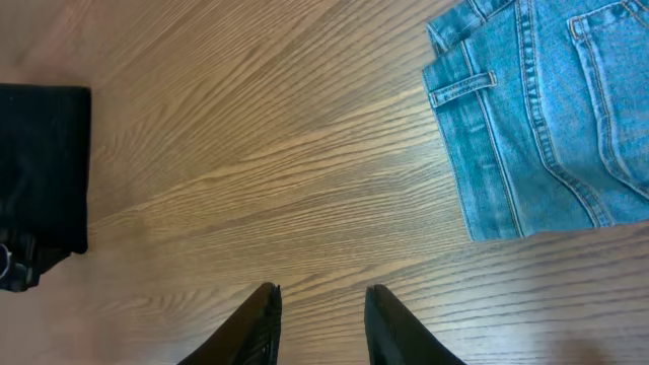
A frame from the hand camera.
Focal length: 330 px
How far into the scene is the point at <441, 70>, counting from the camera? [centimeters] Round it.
roughly 26 cm
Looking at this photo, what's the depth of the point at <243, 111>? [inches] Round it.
roughly 16 in
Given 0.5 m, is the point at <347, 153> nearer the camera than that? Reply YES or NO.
YES
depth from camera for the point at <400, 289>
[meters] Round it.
roughly 0.35 m
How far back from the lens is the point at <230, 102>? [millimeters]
roughly 426 mm
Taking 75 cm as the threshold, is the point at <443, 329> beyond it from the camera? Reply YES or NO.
NO
